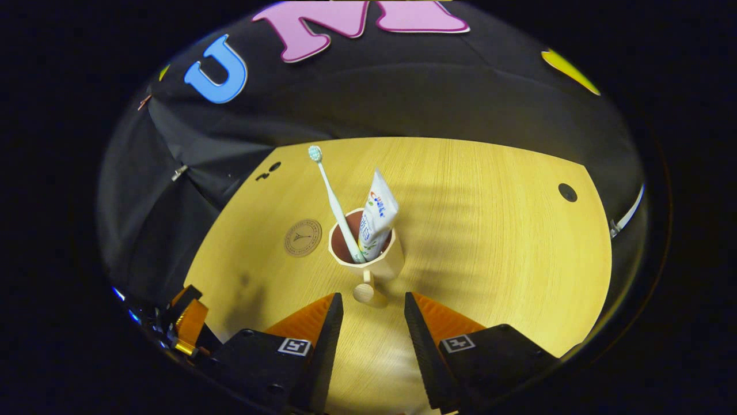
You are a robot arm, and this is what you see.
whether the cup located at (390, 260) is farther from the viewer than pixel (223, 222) No
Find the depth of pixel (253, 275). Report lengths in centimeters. About 31.4 cm
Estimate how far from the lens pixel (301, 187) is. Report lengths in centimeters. About 45.4 cm
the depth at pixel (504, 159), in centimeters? About 31.0 cm
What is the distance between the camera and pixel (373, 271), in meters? About 0.185 m
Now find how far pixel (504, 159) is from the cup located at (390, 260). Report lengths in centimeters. About 35.3 cm
